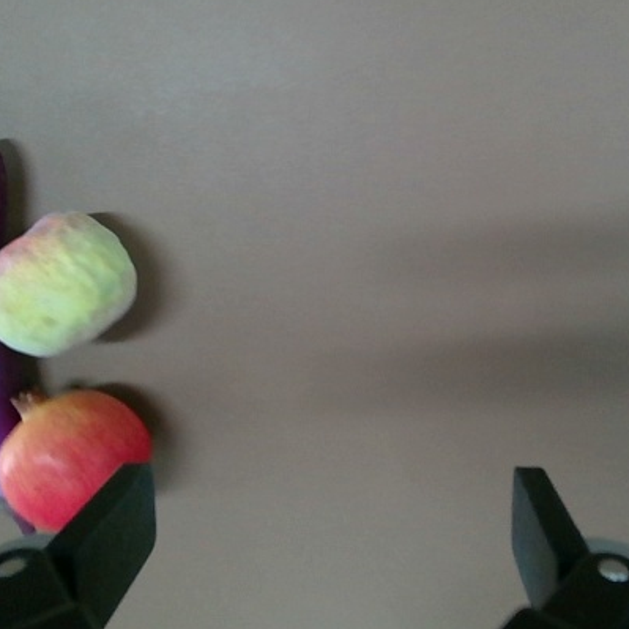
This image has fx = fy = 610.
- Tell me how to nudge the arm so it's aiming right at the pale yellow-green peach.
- Adjust 15.5 centimetres left and 2.5 centimetres up.
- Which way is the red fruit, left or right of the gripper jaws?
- Left, that's it.
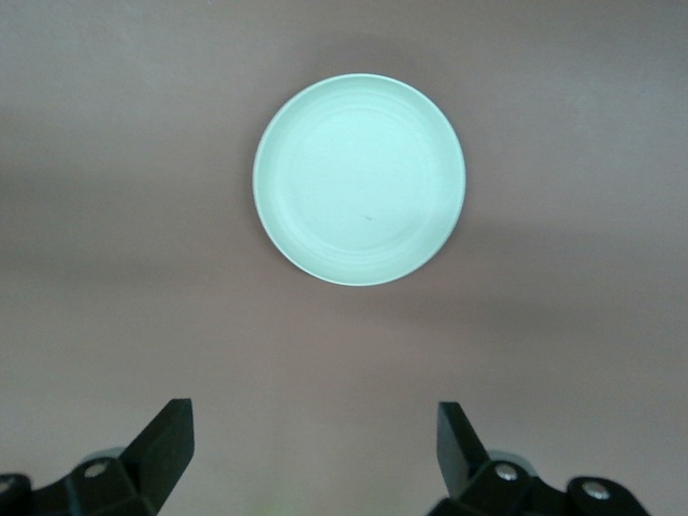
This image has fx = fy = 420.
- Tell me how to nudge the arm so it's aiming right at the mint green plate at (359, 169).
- Adjust 2.8 centimetres right and 12.4 centimetres up.
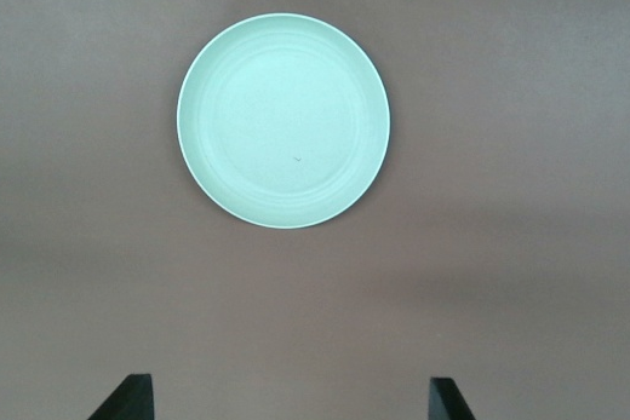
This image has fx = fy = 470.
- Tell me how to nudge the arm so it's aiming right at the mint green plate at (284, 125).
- Adjust 3.3 centimetres left and 11.9 centimetres up.
